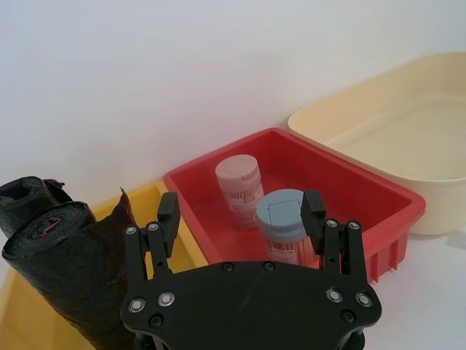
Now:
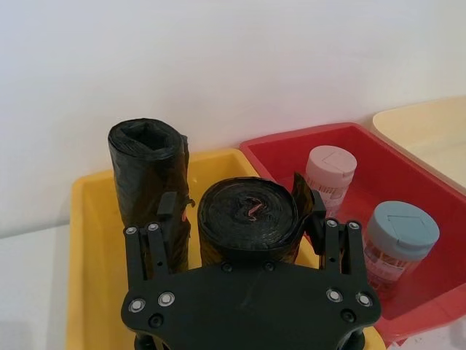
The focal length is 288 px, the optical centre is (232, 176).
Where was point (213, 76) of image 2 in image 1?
[112, 125]
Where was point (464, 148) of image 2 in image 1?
[404, 120]
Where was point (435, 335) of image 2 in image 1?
hidden
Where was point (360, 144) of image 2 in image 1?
[281, 145]
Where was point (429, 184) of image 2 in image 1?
[333, 164]
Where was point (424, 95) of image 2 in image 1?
[340, 83]
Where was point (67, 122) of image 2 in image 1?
out of view
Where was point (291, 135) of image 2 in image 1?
[212, 155]
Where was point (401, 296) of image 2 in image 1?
hidden
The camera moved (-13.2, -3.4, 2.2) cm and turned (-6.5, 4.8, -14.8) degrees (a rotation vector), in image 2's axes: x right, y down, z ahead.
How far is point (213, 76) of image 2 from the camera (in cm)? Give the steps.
In image 1: (112, 125)
Lens distortion: small
Without the rotation = (112, 125) rotated by (6.5, -4.8, 14.8) degrees = (101, 53)
Parallax in x = 101 − 213 = -112 px
Pixels from centre = 101 − 232 = -131 px
Depth = (focal length × move right − pixels from centre × move ahead) ÷ parallax = (288 × (-13.2) − (-131) × 2.2) ÷ (-112) = (-3801.6 − (-288.2)) ÷ (-112) = -3513.4 ÷ (-112) = 31.4 cm
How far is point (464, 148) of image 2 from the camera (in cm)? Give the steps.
In image 1: (404, 120)
Lens distortion: small
Without the rotation = (404, 120) rotated by (6.5, -4.8, 14.8) degrees = (388, 131)
Parallax in x = 388 − 464 = -76 px
Pixels from centre = 388 − 232 = 156 px
Depth = (focal length × move right − pixels from centre × move ahead) ÷ parallax = (288 × (-13.2) − 156 × 2.2) ÷ (-76) = (-3801.6 − 343.2) ÷ (-76) = -4144.8 ÷ (-76) = 54.5 cm
